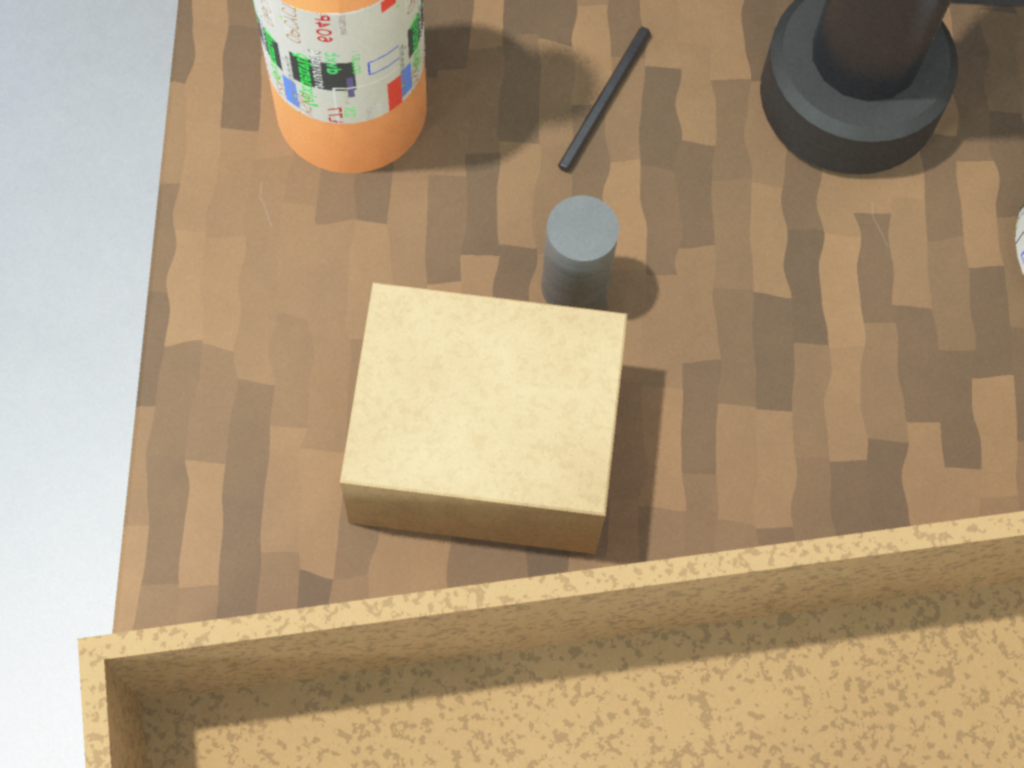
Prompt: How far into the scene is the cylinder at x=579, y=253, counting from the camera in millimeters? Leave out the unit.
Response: 642

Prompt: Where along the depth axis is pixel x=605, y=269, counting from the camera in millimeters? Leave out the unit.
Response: 656

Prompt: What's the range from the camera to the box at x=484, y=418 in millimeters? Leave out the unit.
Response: 620

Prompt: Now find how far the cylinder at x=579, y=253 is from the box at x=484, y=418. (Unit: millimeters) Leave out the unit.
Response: 71

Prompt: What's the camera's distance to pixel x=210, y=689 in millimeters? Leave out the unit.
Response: 626

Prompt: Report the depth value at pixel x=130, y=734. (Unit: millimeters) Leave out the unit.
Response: 595

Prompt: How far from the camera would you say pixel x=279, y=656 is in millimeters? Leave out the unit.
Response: 594

